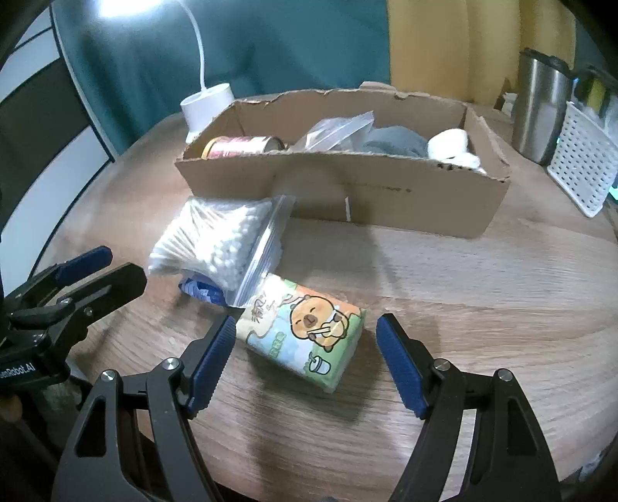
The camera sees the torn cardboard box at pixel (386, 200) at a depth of 15.0 centimeters.
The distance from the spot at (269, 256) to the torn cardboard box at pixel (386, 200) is 8.5 centimeters.
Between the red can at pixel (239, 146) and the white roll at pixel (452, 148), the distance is 17.3 centimeters.
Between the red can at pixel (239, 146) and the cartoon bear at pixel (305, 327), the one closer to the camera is the cartoon bear.
